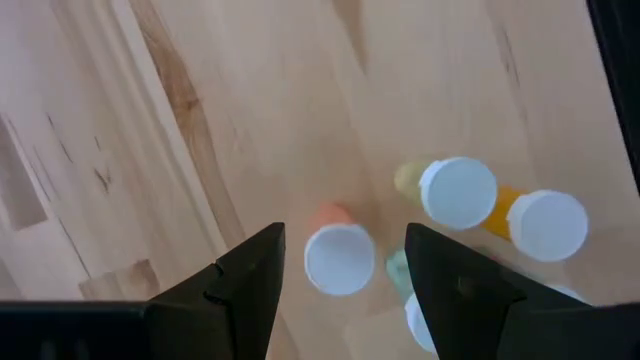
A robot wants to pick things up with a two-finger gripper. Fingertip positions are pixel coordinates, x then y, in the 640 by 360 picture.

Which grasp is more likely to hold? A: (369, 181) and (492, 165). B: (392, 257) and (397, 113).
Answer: A

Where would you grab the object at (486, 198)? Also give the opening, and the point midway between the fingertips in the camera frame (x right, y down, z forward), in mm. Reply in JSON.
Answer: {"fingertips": [[416, 235], [448, 133]], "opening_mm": 50, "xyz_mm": [51, 1, 150]}

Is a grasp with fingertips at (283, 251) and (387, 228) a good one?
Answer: Yes

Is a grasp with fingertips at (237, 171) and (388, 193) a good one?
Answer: No

